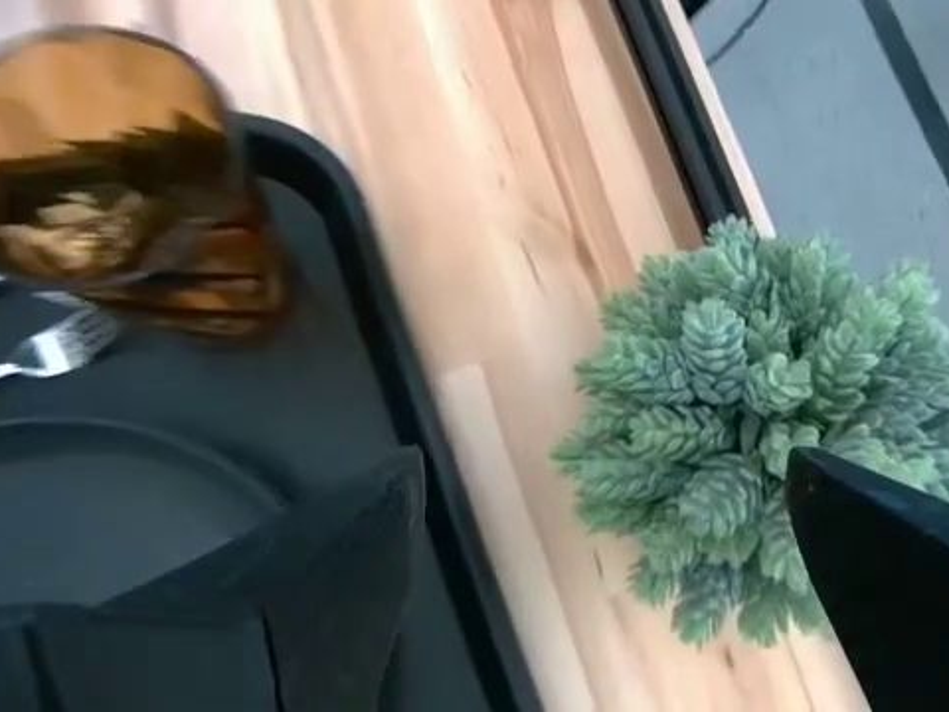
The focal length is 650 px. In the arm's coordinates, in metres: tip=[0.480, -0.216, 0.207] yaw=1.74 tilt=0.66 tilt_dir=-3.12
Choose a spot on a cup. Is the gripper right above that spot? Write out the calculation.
Cup: pixel (95, 186)
Where the gripper would land: (526, 523)
Error right in the picture ~ -0.152 m
Error up in the picture ~ 0.101 m
Picture right, in the arm's axes = (cos(yaw), sin(yaw)) = (cos(1.74), sin(1.74)) = (-0.168, 0.986)
Picture up, in the arm's axes = (-sin(yaw), cos(yaw)) = (-0.986, -0.168)
Move = error right * picture right + error up * picture up = -0.152 * (-0.168, 0.986) + 0.101 * (-0.986, -0.168) = (-0.074, -0.167) m
Target = tip + move = (0.480, -0.216) + (-0.074, -0.167) = (0.406, -0.383) m
Distance to move = sqrt((-0.074)**2 + (-0.167)**2) = 0.183 m
Lined up (within 0.02 m)? 0.183 >= 0.02, so no
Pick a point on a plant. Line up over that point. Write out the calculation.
Plant: pixel (764, 356)
Where the gripper would land: (526, 523)
Error right in the picture ~ 0.061 m
Error up in the picture ~ 0.043 m
Picture right, in the arm's axes = (cos(yaw), sin(yaw)) = (cos(1.74), sin(1.74)) = (-0.168, 0.986)
Picture up, in the arm's axes = (-sin(yaw), cos(yaw)) = (-0.986, -0.168)
Move = error right * picture right + error up * picture up = 0.061 * (-0.168, 0.986) + 0.043 * (-0.986, -0.168) = (-0.053, 0.053) m
Target = tip + move = (0.480, -0.216) + (-0.053, 0.053) = (0.427, -0.163) m
Distance to move = sqrt((-0.053)**2 + 0.053**2) = 0.075 m
Lined up before the move (within 0.02 m)? 0.075 >= 0.02, so no
